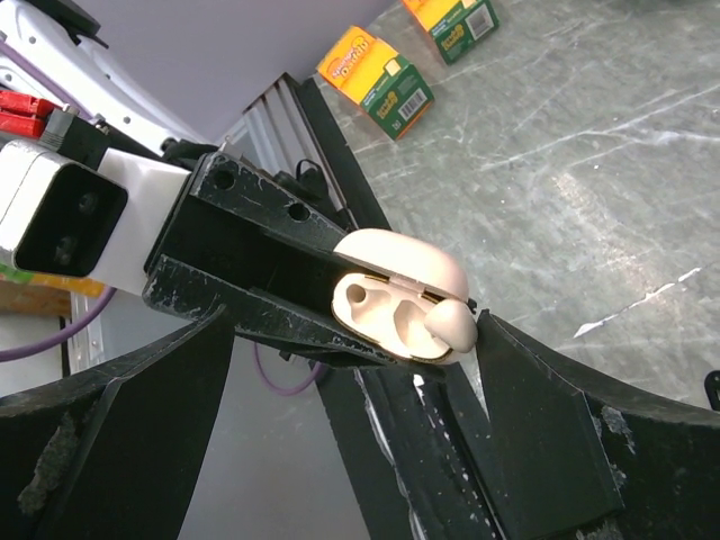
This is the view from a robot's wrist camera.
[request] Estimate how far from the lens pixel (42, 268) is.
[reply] Somewhere near 15.6 centimeters.
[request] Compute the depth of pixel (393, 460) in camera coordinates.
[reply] 43.3 centimeters or so.
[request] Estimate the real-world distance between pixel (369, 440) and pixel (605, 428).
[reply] About 41.3 centimeters.
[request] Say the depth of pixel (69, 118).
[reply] It's 15.6 centimeters away.
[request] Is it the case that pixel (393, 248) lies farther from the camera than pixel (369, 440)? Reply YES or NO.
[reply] NO
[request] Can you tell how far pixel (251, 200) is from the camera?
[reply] The depth is 18.3 centimeters.
